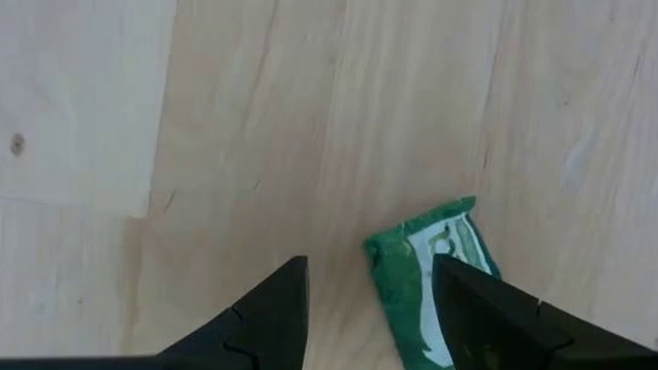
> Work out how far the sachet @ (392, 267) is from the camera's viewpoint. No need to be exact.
11 cm
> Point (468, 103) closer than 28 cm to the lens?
Yep
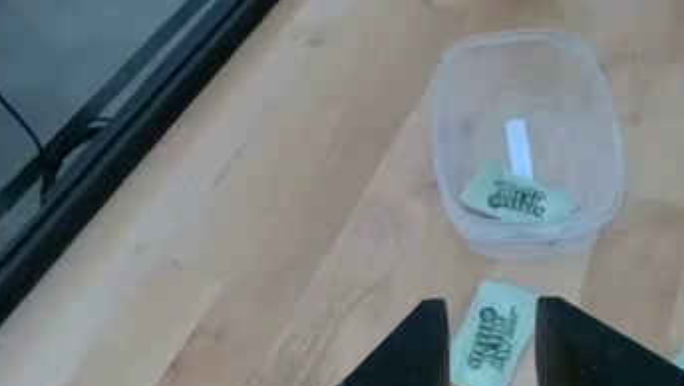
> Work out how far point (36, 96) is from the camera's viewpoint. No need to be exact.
193 cm
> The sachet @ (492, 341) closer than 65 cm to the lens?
Yep
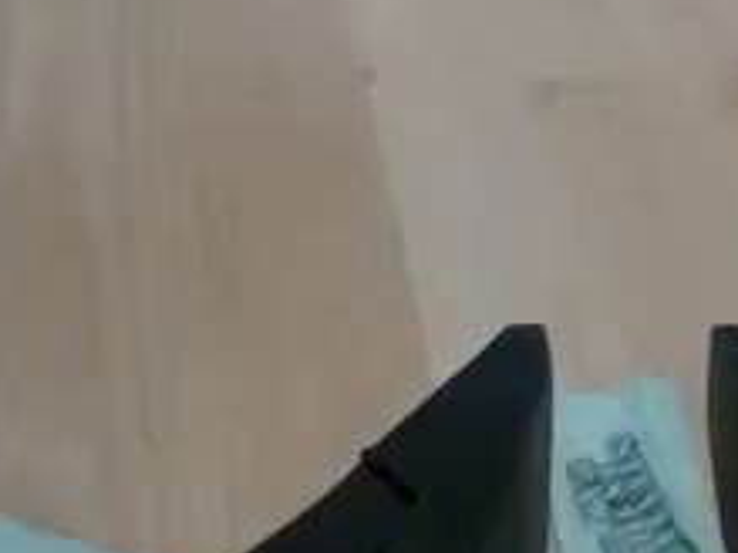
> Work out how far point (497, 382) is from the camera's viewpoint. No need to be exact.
9 cm
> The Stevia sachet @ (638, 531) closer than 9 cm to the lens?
Nope
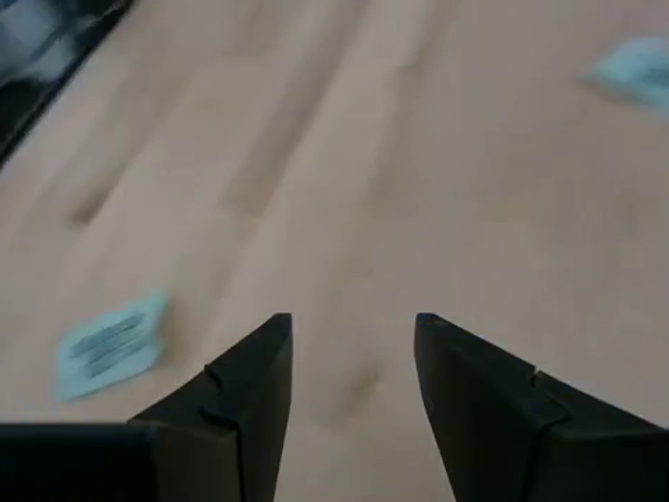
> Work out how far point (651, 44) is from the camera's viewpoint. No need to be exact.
23 cm
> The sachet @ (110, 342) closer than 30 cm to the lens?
Yep
